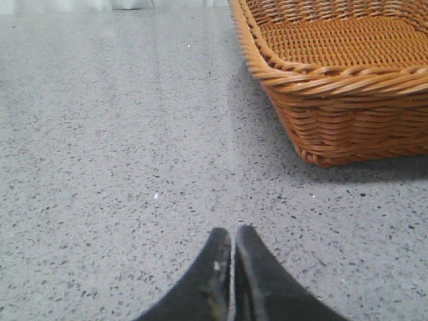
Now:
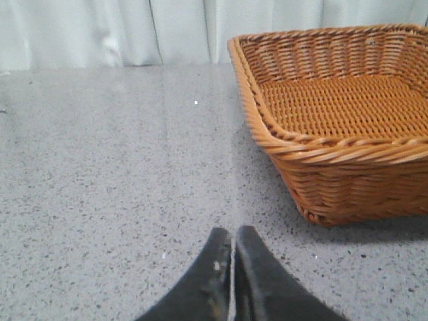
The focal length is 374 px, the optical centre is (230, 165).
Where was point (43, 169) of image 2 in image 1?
[28, 112]
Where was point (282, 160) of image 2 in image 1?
[280, 94]
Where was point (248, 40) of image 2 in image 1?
out of view
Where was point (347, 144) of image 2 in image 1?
[352, 74]
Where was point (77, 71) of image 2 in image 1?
[63, 14]
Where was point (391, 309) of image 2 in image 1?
[391, 245]
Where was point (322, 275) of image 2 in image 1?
[320, 213]
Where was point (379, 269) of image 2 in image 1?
[379, 207]
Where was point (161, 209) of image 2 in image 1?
[153, 151]
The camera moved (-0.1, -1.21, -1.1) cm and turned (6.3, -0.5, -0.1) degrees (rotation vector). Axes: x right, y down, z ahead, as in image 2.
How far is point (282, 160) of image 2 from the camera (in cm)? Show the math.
Same point in image 1: (280, 94)
Lens distortion: small
Corrected for the turn = (280, 94) rotated by (-6.3, 0.5, 0.1) degrees = (283, 136)
Shift in y = 136 − 160 = -24 px
Pixels from centre = 136 − 165 = -29 px
Depth = (focal length × move down − pixels from centre × move ahead) ÷ shift = (374 × (-1.21) − (-29) × (-1.1)) ÷ (-24) = (-452.54 − 31.9) ÷ (-24) = -484.44 ÷ (-24) = 20.2 cm
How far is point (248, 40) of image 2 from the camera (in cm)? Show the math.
Same point in image 1: out of view, so can't triangulate
Depth by eye ≈ 46.3 cm
